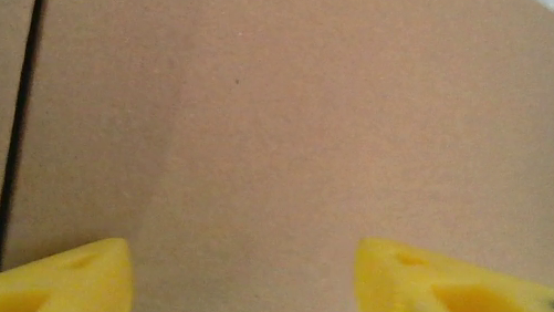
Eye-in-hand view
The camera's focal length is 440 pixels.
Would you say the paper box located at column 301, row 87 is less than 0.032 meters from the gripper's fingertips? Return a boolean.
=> false
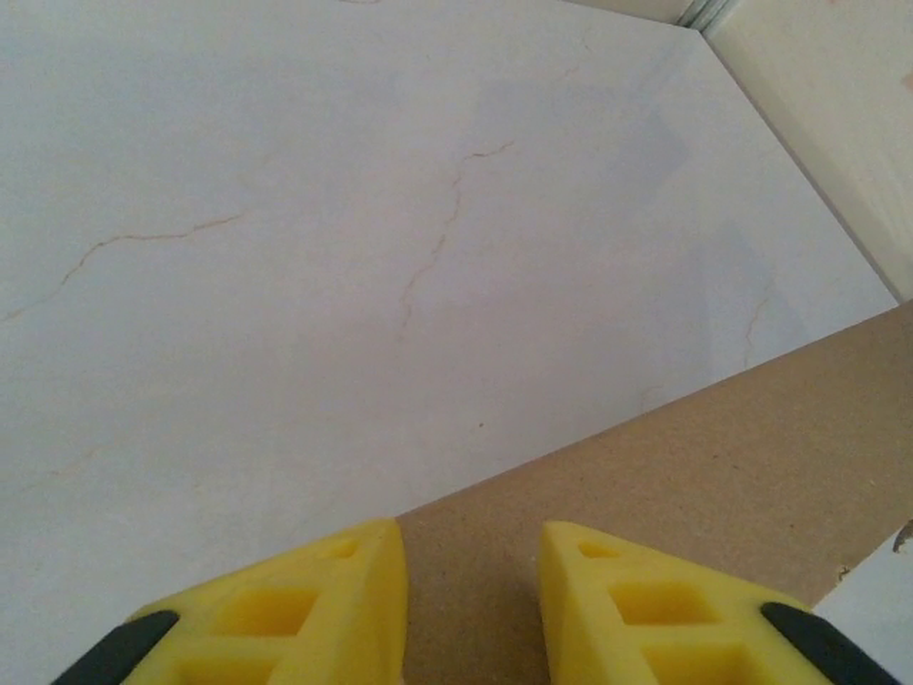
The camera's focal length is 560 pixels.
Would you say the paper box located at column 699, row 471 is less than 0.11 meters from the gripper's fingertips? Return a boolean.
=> true
